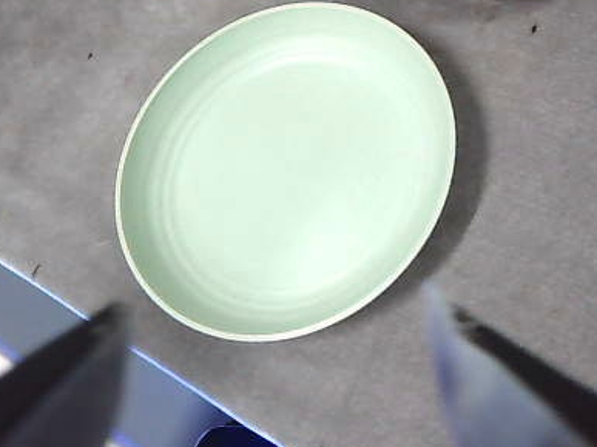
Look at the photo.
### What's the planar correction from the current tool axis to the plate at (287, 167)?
0.2 cm right, 6.1 cm down

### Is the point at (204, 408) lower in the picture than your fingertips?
Yes

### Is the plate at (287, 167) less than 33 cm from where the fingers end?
Yes

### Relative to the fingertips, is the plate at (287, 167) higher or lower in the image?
Higher

